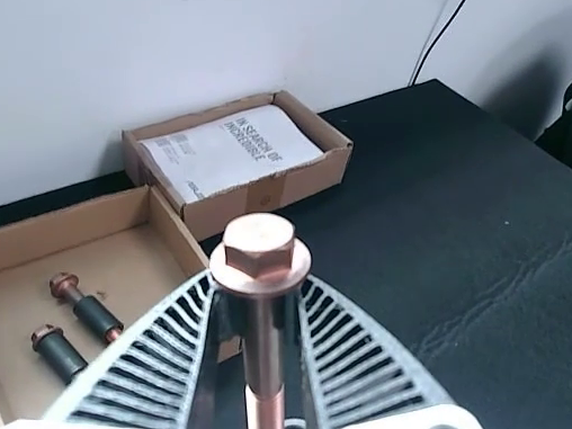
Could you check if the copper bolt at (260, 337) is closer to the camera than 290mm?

yes

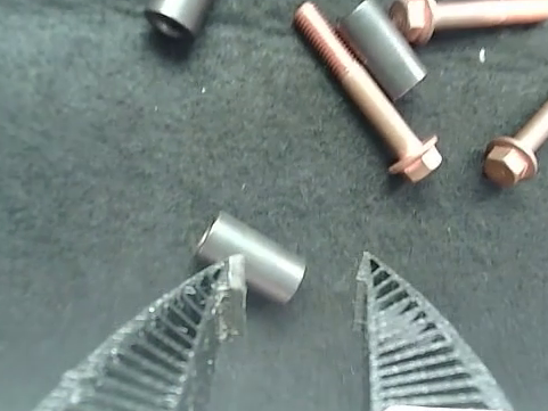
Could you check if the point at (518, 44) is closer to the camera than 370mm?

yes

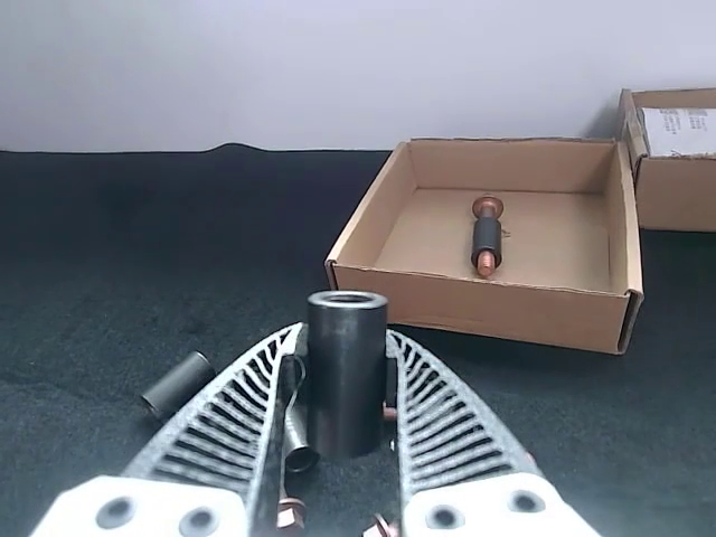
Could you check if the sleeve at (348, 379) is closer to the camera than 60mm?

no

